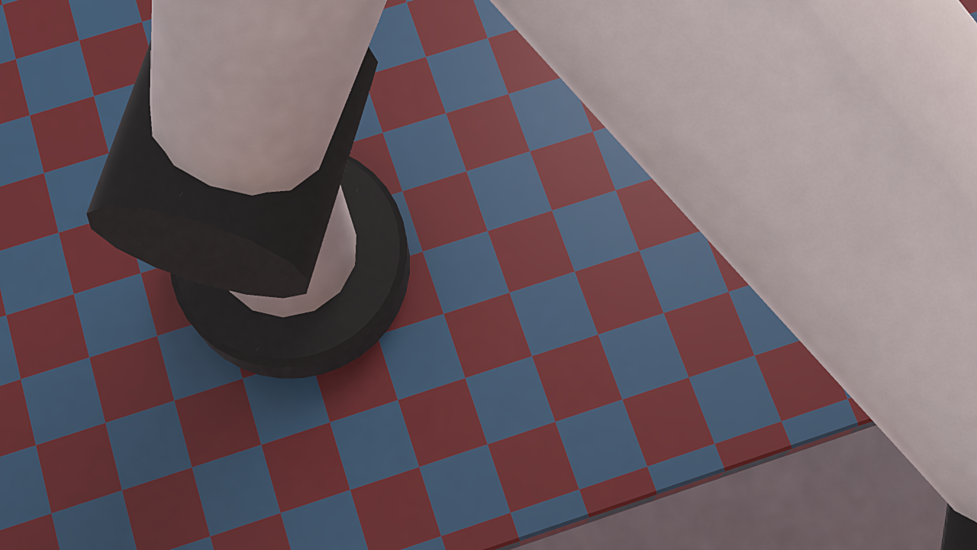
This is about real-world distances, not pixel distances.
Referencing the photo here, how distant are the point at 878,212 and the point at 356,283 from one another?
51.2cm

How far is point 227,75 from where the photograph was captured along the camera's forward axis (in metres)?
0.46

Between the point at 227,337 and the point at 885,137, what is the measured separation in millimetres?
540

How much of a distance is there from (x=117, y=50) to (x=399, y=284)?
0.845ft

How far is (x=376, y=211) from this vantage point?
795 mm

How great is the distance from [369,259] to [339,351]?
0.06 m

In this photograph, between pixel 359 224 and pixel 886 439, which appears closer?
pixel 359 224

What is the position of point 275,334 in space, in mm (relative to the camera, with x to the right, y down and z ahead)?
(-123, 34, 772)

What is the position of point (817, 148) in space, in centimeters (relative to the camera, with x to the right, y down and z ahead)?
(7.2, -2.8, 29.1)

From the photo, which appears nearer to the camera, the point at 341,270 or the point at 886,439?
the point at 341,270

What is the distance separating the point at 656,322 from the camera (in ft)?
2.65

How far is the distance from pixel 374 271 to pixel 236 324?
85 mm

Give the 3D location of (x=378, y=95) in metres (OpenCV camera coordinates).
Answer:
(-0.071, -0.115, 0.857)

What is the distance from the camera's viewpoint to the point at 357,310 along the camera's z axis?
2.545 ft

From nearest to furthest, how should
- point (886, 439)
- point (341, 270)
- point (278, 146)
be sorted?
point (278, 146) → point (341, 270) → point (886, 439)

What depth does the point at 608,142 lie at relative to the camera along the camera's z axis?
845 mm

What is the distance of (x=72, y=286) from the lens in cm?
81.9

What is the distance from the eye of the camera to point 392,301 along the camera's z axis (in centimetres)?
78.1

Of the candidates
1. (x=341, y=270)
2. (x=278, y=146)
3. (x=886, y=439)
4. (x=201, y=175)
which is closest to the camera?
(x=278, y=146)

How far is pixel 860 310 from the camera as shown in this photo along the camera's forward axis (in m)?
0.31

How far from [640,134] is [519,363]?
499 mm

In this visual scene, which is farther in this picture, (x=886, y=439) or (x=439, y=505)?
(x=886, y=439)

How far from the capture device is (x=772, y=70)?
11.23 inches
